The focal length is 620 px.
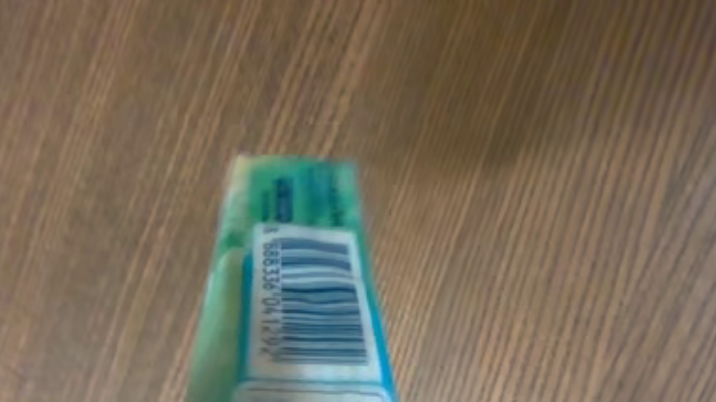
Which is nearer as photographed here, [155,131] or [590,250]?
[590,250]

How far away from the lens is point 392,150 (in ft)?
0.657

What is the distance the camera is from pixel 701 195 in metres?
0.176

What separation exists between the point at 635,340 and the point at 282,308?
0.133m

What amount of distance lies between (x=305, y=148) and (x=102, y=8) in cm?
9.9

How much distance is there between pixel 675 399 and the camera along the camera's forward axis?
0.174 metres

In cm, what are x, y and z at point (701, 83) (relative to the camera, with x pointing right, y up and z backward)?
(9.9, 3.4, -17.8)

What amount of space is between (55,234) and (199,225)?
0.061 meters

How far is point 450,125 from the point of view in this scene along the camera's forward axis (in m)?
0.196

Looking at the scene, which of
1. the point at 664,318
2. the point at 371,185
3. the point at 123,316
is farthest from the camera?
the point at 123,316

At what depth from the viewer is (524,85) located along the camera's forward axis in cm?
19.0

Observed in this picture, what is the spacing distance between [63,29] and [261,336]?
202 millimetres

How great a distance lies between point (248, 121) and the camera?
21.4 cm

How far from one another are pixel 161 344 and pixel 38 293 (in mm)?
56

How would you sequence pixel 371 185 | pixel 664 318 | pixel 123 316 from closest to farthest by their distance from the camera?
pixel 664 318 → pixel 371 185 → pixel 123 316

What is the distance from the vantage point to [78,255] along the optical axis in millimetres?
228

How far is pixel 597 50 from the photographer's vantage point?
0.186 meters

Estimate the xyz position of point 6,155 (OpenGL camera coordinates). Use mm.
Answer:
(-139, 18, -239)

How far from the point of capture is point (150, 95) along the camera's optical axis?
8.83 inches

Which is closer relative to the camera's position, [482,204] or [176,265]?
[482,204]

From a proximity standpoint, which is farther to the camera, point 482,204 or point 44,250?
point 44,250

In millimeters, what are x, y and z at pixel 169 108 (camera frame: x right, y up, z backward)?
(-68, 33, -222)
